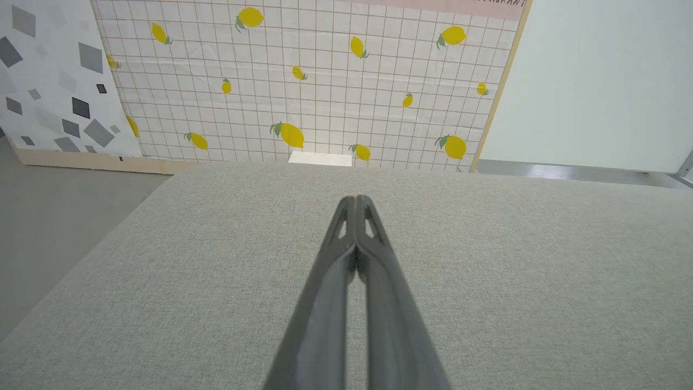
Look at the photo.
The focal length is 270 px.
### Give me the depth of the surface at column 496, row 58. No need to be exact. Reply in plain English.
In camera coordinates, the surface at column 496, row 58 has a depth of 0.80 m.

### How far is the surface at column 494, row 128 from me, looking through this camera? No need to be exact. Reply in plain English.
As far as I can tell, the surface at column 494, row 128 is 1.09 m from the camera.

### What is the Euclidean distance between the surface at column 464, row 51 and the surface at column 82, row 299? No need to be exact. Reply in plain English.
Measured point to point, the surface at column 464, row 51 and the surface at column 82, row 299 are 0.97 m apart.

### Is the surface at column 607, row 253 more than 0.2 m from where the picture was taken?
yes

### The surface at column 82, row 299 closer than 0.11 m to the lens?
no

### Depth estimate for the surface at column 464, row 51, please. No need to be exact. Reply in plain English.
From the lens, the surface at column 464, row 51 is about 0.79 m away.

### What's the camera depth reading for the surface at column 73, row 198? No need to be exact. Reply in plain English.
The estimated depth of the surface at column 73, row 198 from the camera is 0.92 m.

